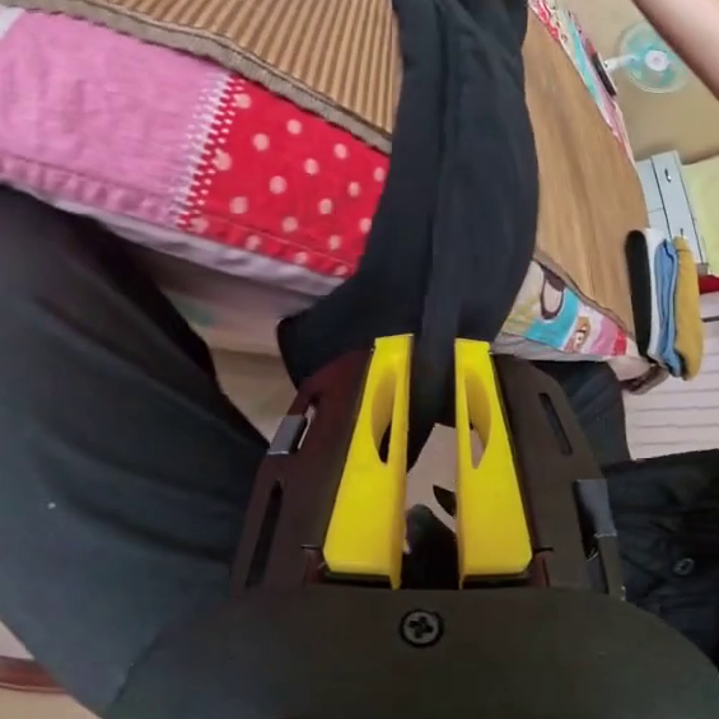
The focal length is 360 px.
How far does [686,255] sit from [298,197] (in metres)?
1.031

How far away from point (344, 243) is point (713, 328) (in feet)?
9.313

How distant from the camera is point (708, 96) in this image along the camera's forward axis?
107.4 centimetres

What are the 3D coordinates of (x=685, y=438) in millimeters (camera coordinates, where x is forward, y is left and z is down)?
(1809, -2272, 597)

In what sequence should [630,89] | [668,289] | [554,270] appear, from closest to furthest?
[554,270] → [668,289] → [630,89]

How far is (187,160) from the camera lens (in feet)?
0.495

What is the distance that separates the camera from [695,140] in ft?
4.721

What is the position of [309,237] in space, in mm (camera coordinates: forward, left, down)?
(203, 31, -70)

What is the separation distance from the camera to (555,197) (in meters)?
0.423

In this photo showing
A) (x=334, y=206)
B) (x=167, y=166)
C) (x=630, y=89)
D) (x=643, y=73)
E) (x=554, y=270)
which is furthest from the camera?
(x=630, y=89)

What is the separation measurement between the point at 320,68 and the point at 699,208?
110.10 inches

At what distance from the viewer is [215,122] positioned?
0.493ft

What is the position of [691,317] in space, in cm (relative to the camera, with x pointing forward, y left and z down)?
(66.4, -85.6, -11.0)

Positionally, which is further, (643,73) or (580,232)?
(643,73)

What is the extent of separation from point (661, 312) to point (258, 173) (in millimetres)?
982

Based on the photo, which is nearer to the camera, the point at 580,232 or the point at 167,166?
the point at 167,166

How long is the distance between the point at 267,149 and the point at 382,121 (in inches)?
3.25

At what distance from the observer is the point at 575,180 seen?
0.514 meters

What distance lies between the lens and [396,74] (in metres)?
0.224

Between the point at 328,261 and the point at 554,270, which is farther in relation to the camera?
the point at 554,270

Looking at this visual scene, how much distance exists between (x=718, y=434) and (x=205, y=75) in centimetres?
298.6

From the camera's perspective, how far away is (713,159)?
143.5 cm

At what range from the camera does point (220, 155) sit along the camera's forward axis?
0.520 ft
